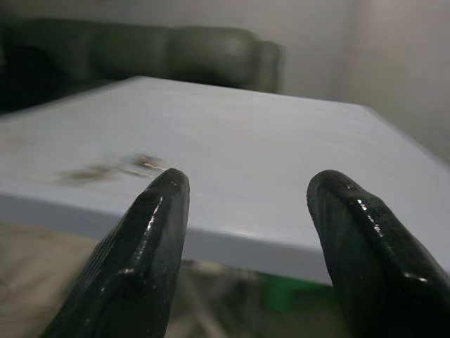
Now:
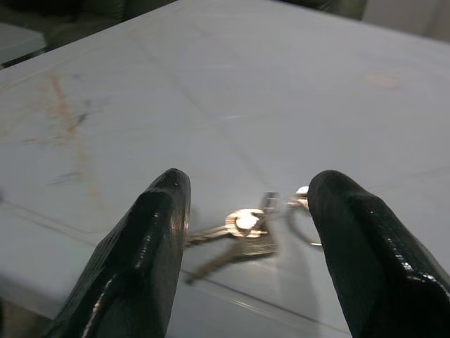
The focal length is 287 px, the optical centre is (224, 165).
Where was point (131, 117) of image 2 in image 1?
[55, 140]
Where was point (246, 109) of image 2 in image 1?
[128, 133]
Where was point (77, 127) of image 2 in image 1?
[22, 146]
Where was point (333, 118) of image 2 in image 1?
[183, 133]
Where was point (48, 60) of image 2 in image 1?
[10, 122]
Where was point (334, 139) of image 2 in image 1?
[175, 141]
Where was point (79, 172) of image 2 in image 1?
[18, 160]
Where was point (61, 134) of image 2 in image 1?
[12, 149]
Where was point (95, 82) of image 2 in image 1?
[38, 129]
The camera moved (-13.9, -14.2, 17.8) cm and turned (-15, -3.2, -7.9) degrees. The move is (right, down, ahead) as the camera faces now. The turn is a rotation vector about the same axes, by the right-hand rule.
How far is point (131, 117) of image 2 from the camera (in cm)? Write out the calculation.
Match in image 1: (55, 140)
Lens distortion: small
With the camera's turn undone = (55, 140) rotated by (15, 3.2, 7.9) degrees = (76, 39)
Shift in y = 39 - 117 = -78 px
Pixels from centre = 39 - 165 = -126 px
Depth = (focal length * move down - pixels from centre * move ahead) / shift = (287 * (-14.2) - (-126) * 17.8) / (-78) = (-4075.4 - (-2242.8)) / (-78) = -1832.6 / (-78) = 23.5 cm
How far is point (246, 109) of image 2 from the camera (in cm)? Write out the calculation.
Match in image 1: (128, 133)
Lens distortion: small
With the camera's turn undone = (128, 133) rotated by (15, 3.2, 7.9) degrees = (150, 41)
Shift in x = 150 - 246 = -96 px
Pixels from centre = 150 - 224 = -74 px
Depth = (focal length * move right - pixels from centre * move ahead) / shift = (287 * (-13.9) - (-74) * 17.8) / (-96) = (-3989.3 - (-1317.2)) / (-96) = -2672.1 / (-96) = 27.8 cm
